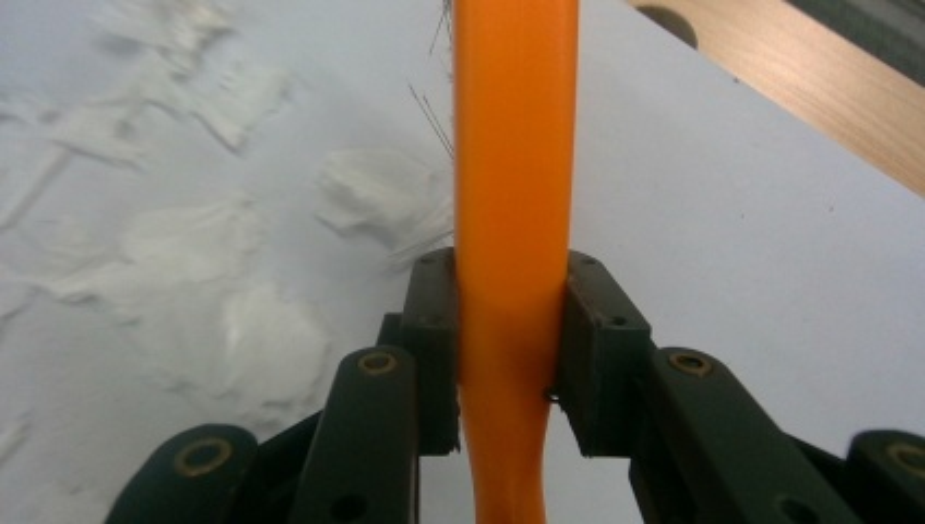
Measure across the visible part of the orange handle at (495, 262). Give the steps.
True span: about 2.1 cm
Endpoints: (454, 262), (566, 262)
Span in pixels = 566 - 454 = 112 px
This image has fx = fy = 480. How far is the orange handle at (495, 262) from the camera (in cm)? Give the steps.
Distance = focal length * true span / span in pixels = 480 * 2.1 / 112 = 9.0 cm
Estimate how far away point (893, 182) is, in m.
0.249
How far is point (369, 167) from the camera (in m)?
0.221
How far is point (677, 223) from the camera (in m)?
0.230
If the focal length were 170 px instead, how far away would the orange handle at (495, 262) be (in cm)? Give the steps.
Distance = focal length * true span / span in pixels = 170 * 2.1 / 112 = 3.2 cm
